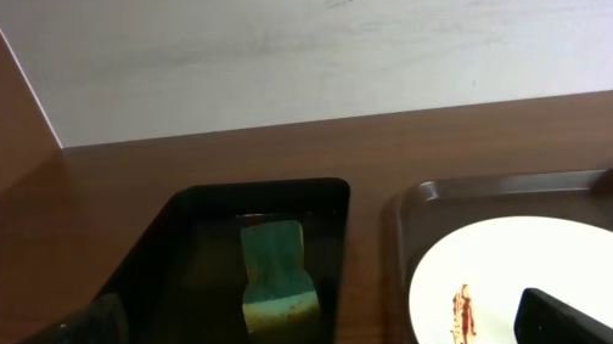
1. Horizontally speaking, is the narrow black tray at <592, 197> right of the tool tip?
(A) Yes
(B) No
(A) Yes
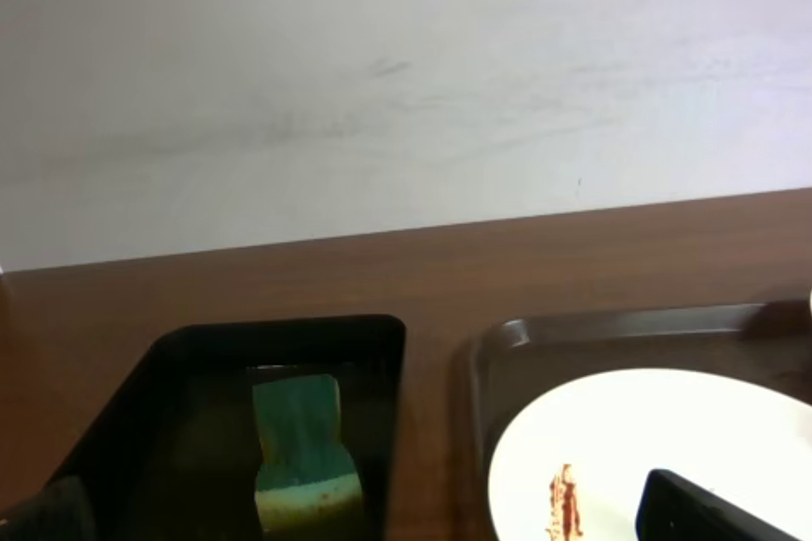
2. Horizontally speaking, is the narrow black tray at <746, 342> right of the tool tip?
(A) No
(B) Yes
(B) Yes
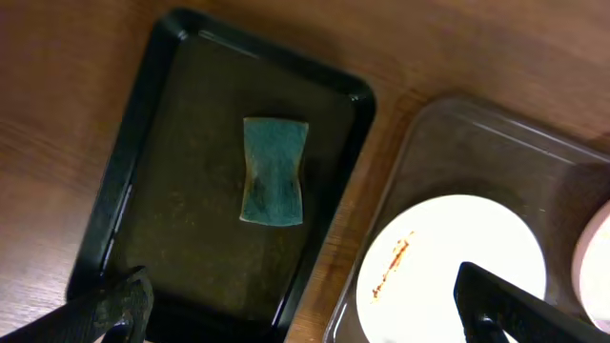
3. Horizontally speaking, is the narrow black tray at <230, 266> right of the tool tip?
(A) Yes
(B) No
(B) No
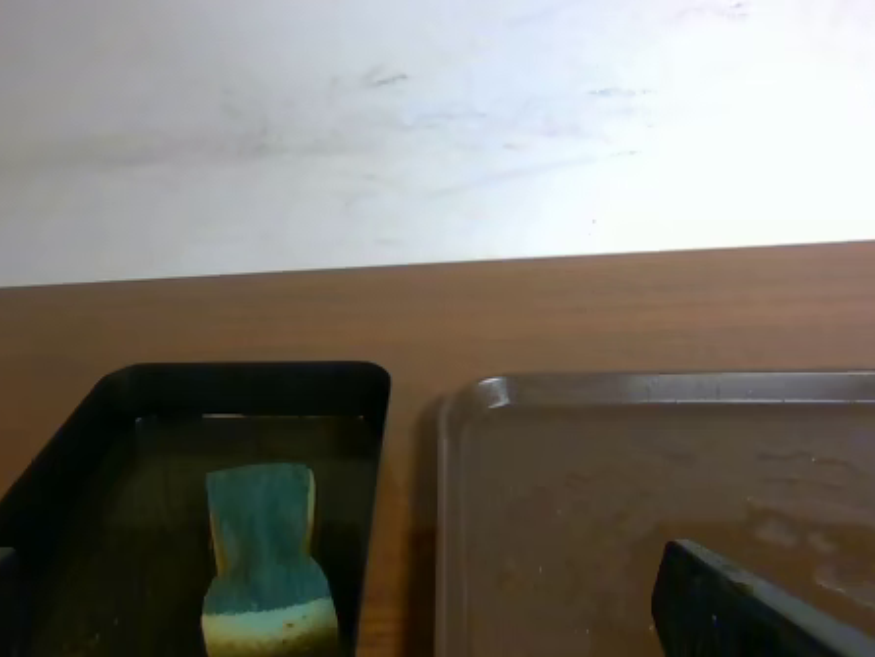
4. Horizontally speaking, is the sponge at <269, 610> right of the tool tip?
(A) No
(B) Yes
(A) No
